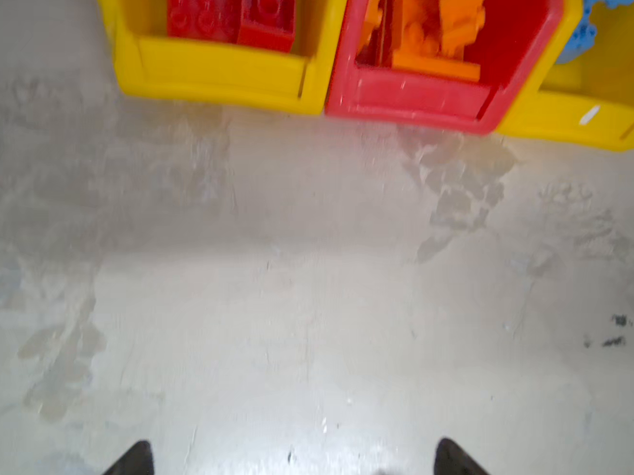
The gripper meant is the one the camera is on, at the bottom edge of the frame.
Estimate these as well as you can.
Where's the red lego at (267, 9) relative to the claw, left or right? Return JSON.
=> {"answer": "left"}
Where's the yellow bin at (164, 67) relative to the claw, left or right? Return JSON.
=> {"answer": "left"}
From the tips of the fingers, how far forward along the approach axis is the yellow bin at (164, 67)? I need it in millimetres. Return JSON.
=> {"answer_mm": 147}
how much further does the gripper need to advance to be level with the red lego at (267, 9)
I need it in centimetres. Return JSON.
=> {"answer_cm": 17.1}
